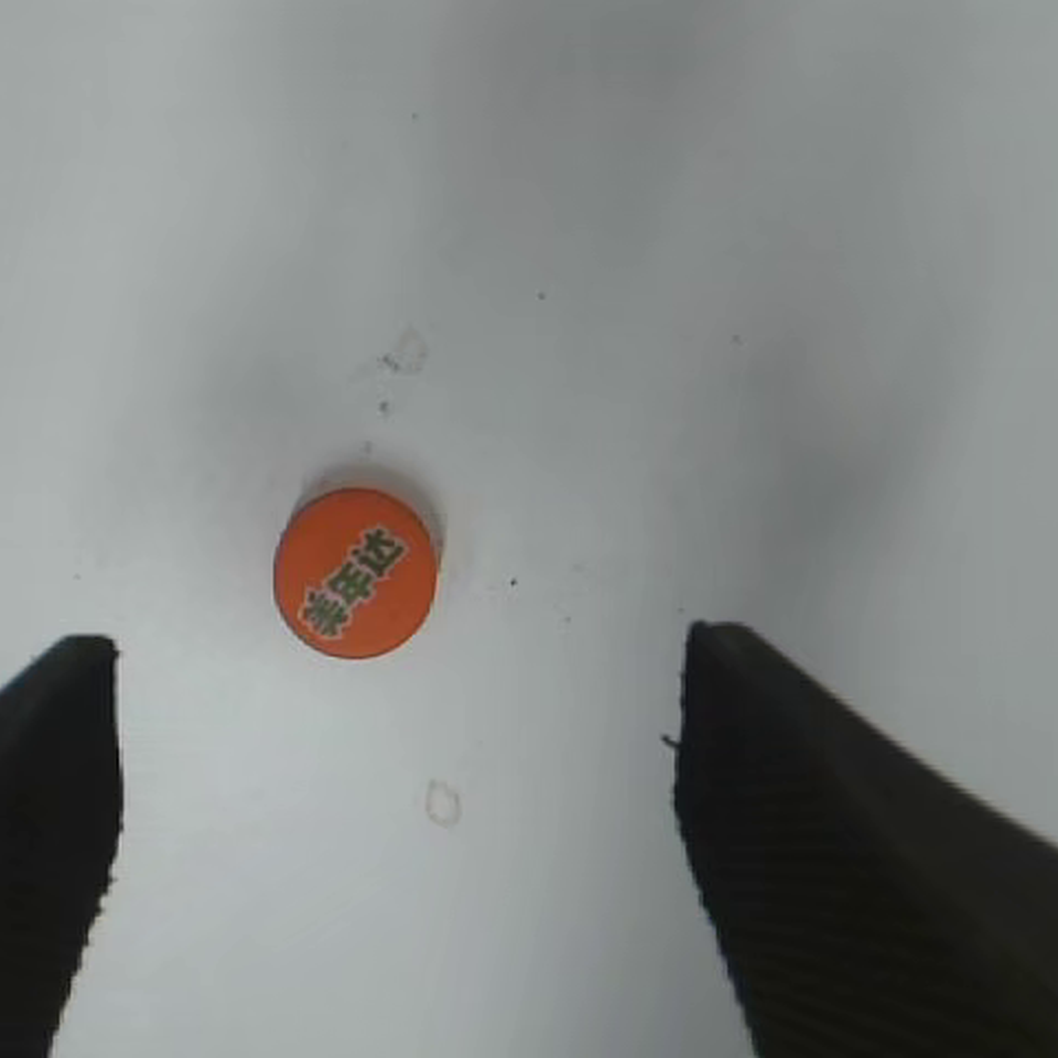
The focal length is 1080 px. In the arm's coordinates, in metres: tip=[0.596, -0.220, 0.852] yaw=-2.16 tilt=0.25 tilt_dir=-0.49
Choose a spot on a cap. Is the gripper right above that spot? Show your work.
Cap: pixel (353, 569)
Spot straight below the gripper: (409, 577)
Offset right in the picture ≈ -0.010 m
Offset up in the picture ≈ 0.002 m
Picture right, in the arm's axes = (cos(yaw), sin(yaw)) = (cos(-2.16), sin(-2.16)) = (-0.556, -0.831)
Picture up, in the arm's axes = (-sin(yaw), cos(yaw)) = (0.831, -0.556)
Move = offset right * picture right + offset up * picture up = -0.010 * (-0.556, -0.831) + 0.002 * (0.831, -0.556) = (0.007, 0.007) m
Target = tip + move = (0.596, -0.220) + (0.007, 0.007) = (0.603, -0.213) m
Length of the move = sqrt(0.007^2 + 0.007^2) = 0.010 m
Lined up (within 0.02 m)? 0.010 < 0.02, so yes
